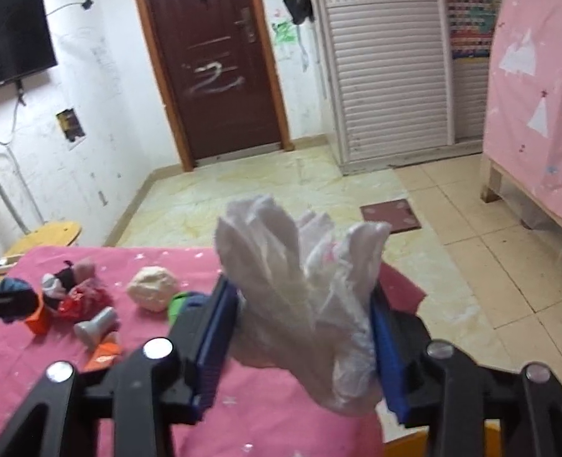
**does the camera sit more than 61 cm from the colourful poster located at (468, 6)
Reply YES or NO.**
YES

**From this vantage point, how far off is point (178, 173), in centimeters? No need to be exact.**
approximately 272 cm

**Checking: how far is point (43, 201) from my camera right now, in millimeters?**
approximately 1371 mm

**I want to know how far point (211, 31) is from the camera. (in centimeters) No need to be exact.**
approximately 217 cm

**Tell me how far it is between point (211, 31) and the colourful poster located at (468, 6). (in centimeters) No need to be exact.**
approximately 178 cm

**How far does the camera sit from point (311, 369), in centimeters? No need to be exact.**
approximately 10 cm

